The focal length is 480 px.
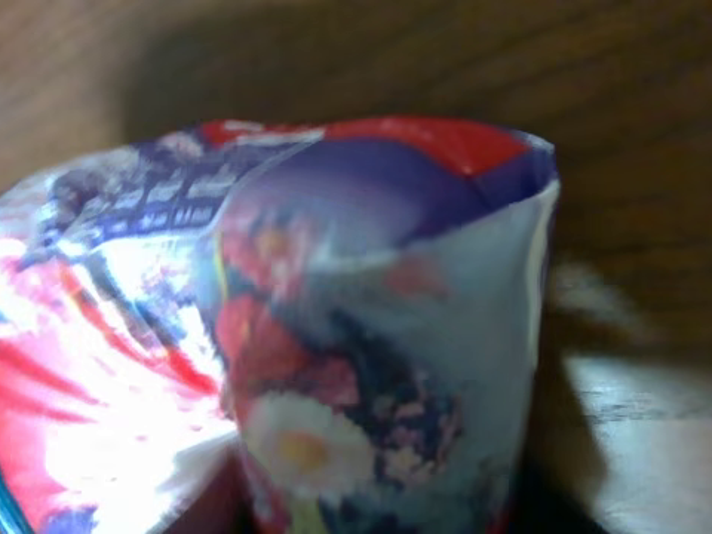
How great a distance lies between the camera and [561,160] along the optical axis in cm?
8.4

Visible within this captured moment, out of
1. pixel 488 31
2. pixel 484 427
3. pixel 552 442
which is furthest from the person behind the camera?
pixel 552 442

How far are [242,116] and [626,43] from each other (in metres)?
0.079

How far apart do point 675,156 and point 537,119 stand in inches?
0.89

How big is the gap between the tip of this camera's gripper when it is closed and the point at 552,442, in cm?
4.3

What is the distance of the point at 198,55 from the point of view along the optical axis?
113 mm

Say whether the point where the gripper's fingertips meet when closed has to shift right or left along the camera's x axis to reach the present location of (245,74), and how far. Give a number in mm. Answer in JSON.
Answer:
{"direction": "left", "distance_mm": 26}

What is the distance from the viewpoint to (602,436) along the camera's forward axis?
98 mm

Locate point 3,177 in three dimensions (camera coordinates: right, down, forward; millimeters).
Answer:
(-122, -31, 167)

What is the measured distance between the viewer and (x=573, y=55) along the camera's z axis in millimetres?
78

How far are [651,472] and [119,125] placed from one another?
0.153 meters

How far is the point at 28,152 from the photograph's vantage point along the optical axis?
0.156 m

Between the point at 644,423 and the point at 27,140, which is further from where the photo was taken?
the point at 27,140

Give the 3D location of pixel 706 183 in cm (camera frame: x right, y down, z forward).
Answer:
(5.6, -1.3, 7.5)

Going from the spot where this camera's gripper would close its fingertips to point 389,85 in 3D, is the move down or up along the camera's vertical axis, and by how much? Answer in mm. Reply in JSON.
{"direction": "up", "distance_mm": 70}

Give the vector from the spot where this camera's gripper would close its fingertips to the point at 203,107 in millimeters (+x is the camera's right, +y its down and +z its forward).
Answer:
(-38, -73, 22)

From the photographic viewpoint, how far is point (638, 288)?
8.5cm

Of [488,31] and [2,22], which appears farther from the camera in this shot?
[2,22]

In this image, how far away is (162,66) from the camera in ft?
0.389

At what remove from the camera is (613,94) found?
77mm

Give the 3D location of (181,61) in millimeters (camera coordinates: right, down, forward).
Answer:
(-42, -49, 116)

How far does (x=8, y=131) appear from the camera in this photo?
0.515 feet

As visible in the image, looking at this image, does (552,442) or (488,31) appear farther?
(552,442)

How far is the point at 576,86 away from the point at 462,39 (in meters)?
0.022

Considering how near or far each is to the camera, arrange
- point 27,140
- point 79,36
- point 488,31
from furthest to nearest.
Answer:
point 27,140 → point 79,36 → point 488,31

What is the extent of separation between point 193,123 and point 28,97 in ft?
0.220

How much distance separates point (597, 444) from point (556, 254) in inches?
1.66
